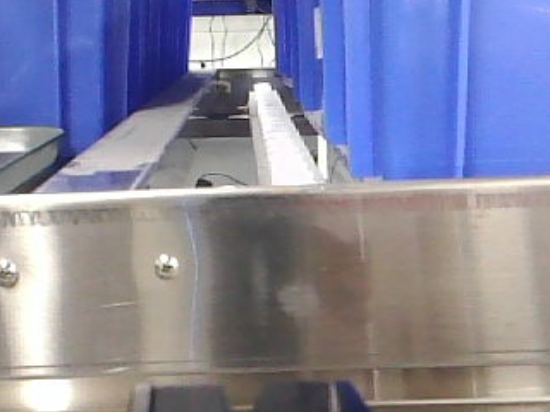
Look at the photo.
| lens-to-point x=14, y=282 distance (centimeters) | 29 |
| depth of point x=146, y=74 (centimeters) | 75 |
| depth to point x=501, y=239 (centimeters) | 29 |
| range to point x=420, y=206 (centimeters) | 28 |
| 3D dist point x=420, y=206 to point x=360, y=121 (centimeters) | 8 |
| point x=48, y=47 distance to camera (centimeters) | 54 |
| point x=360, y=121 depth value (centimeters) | 35 |
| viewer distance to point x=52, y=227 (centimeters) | 28 |
